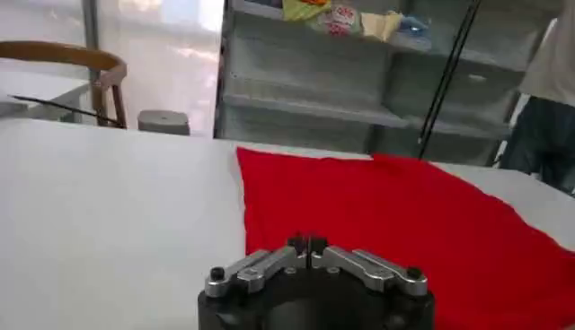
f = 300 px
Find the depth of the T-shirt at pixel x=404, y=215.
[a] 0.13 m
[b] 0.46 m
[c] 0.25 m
b
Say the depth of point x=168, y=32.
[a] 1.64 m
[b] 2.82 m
a
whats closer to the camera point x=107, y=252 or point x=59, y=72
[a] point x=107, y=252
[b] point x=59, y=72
a
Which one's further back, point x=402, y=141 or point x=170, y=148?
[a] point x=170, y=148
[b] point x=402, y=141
b
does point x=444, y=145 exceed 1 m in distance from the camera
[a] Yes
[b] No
a
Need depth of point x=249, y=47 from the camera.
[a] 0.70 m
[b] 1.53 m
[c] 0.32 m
b
